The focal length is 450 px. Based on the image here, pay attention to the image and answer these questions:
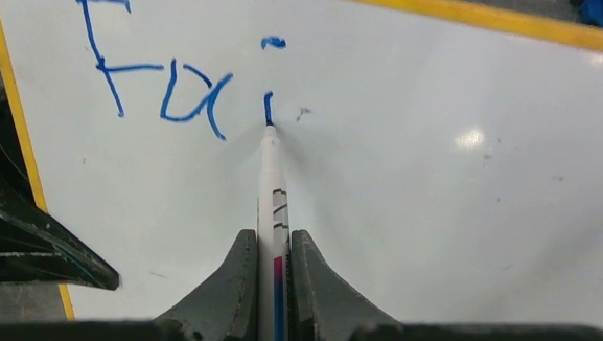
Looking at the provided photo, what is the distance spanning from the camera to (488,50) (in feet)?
0.496

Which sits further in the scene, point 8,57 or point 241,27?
point 8,57

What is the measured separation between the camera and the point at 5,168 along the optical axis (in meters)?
0.237

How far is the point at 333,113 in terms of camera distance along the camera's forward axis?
6.87 inches

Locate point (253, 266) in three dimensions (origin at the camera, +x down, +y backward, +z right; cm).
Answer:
(2.3, -10.9, -1.2)

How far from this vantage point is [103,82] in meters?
0.189

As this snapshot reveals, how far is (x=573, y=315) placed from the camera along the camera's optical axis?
20.5 cm

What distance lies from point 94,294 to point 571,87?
275mm

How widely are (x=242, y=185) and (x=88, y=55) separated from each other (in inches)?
3.31

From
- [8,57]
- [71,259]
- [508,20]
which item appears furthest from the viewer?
[71,259]

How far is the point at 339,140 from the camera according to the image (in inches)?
7.11

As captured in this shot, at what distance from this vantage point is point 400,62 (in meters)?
0.159

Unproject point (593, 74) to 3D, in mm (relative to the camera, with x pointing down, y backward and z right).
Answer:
(-31, -149, 93)

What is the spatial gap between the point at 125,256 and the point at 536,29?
22.3 centimetres

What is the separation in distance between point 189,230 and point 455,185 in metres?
0.129

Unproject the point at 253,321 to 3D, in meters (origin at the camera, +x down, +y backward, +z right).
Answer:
(0.033, -0.098, -0.011)

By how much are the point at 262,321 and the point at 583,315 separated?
0.170 meters

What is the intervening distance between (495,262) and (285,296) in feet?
0.403

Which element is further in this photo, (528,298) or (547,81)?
(528,298)

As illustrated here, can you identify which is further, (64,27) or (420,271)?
(420,271)

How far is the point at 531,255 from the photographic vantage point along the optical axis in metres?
0.192

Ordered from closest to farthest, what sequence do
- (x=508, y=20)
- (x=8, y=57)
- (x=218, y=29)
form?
(x=508, y=20)
(x=218, y=29)
(x=8, y=57)

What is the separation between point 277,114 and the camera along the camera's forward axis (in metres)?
0.180
